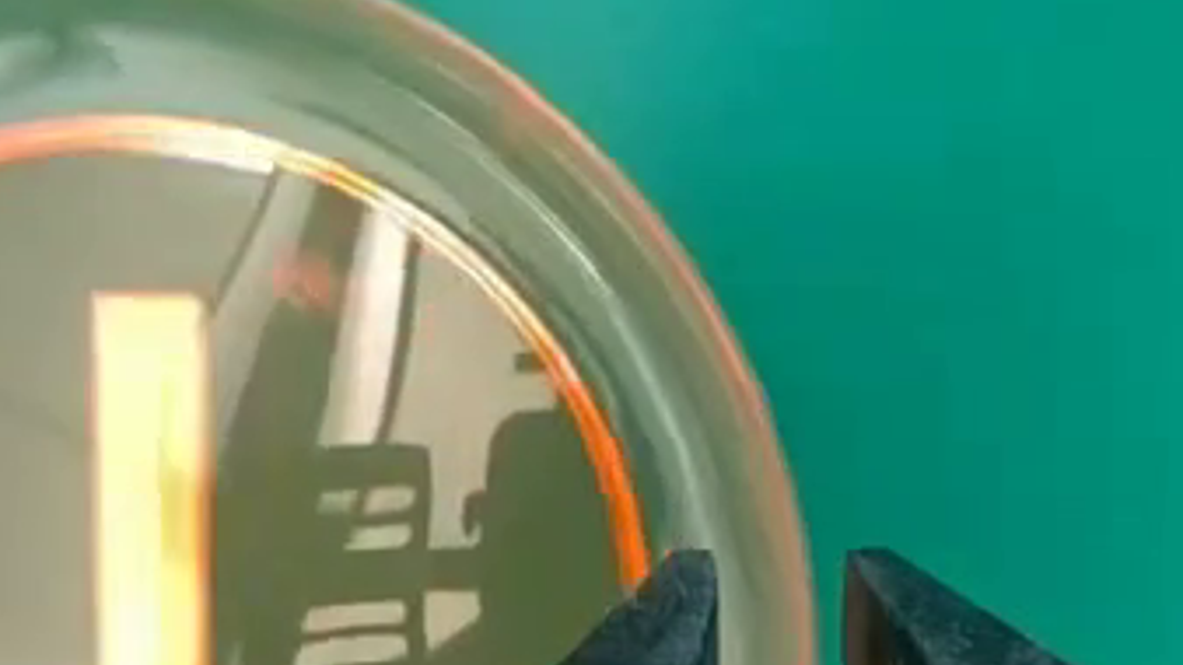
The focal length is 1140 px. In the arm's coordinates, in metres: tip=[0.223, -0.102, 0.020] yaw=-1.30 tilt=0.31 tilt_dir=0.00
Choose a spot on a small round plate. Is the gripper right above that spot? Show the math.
Small round plate: pixel (145, 432)
Spot straight below the gripper: (732, 541)
Offset right in the image: about -0.074 m
Offset up in the image: about 0.014 m
Image right, in the arm's axes = (cos(yaw), sin(yaw)) = (cos(-1.30), sin(-1.30)) = (0.267, -0.964)
Image up, in the arm's axes = (-sin(yaw), cos(yaw)) = (0.964, 0.267)
Move = offset right * image right + offset up * image up = -0.074 * (0.267, -0.964) + 0.014 * (0.964, 0.267) = (-0.006, 0.075) m
New position = tip + move = (0.223, -0.102) + (-0.006, 0.075) = (0.217, -0.027) m
Length of the move = sqrt((-0.006)^2 + 0.075^2) = 0.075 m
Lined up (within 0.02 m)? 0.075 >= 0.02, so no
